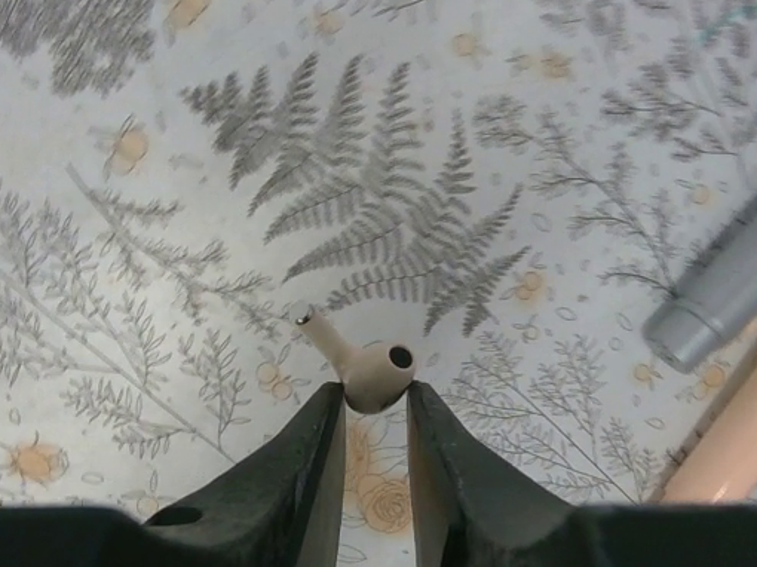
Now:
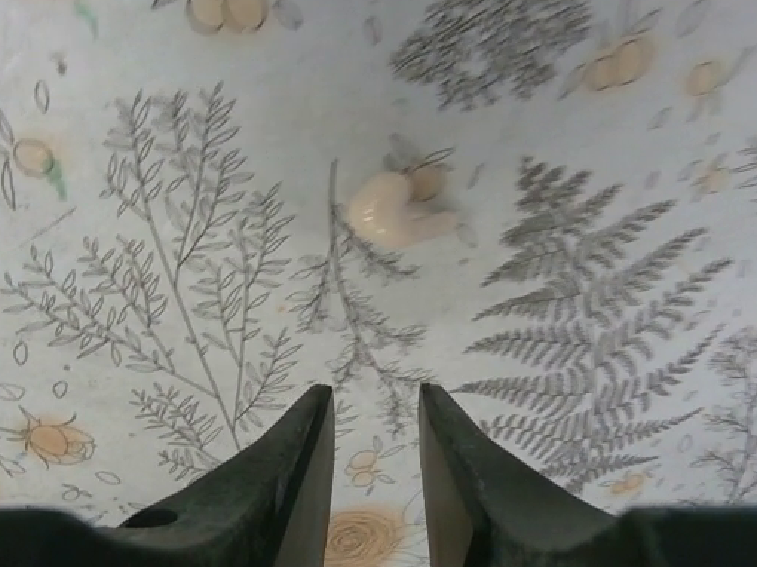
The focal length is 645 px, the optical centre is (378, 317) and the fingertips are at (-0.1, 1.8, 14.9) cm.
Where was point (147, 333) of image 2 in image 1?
[39, 345]
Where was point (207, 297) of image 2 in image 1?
[58, 298]
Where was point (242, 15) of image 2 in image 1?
out of view
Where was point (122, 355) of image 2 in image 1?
[36, 370]
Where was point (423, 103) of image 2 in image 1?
[91, 100]
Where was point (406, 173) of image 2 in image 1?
[116, 146]
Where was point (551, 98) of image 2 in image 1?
[165, 47]
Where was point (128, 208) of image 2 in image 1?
out of view
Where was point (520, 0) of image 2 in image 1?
[97, 11]
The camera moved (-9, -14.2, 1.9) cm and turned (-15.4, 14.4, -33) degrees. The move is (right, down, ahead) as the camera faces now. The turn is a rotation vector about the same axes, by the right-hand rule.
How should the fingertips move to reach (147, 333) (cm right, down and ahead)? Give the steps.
In image 1: (39, 345)
Lens distortion: small
With the camera's turn undone = (39, 345) rotated by (15.4, -14.4, 33) degrees = (-124, -133)
Shift in y = -133 - 333 = -466 px
Pixels from centre = -133 - 317 = -450 px
Depth = (focal length × move down - pixels from centre × move ahead) / shift = (645 × (-14.2) - (-450) × 1.9) / (-466) = (-9159 - (-855)) / (-466) = -8304 / (-466) = 17.8 cm
Right of the camera = (x - centre x) × depth / focal length = (147 - 378) × 17.8 / 645 = -6.4 cm
Down from the camera = (y - centre y) × depth / focal length = (333 - 317) × 17.8 / 645 = 0.4 cm
From the fingertips = (right, down, depth) - fingertips = (-6.4, 0.4, 17.8) - (-0.1, 1.8, 14.9) = (-6.3, -1.4, 2.9) cm
Is that point where the fingertips would close? no
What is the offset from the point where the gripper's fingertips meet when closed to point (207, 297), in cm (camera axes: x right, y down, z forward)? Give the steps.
In image 1: (58, 298)
Lens distortion: small
With the camera's turn undone = (58, 298) rotated by (15.4, -14.4, 33) degrees = (-73, -172)
Shift in y = -172 - 297 = -469 px
Pixels from centre = -172 - 317 = -489 px
Depth = (focal length × move down - pixels from centre × move ahead) / shift = (645 × (-14.2) - (-489) × 1.9) / (-469) = (-9159 - (-929.1)) / (-469) = -8229.9 / (-469) = 17.5 cm
Right of the camera = (x - centre x) × depth / focal length = (207 - 378) × 17.5 / 645 = -4.6 cm
Down from the camera = (y - centre y) × depth / focal length = (297 - 317) × 17.5 / 645 = -0.5 cm
From the fingertips = (right, down, depth) - fingertips = (-4.6, -0.5, 17.5) - (-0.1, 1.8, 14.9) = (-4.5, -2.3, 2.6) cm
Is that point where the fingertips would close? no
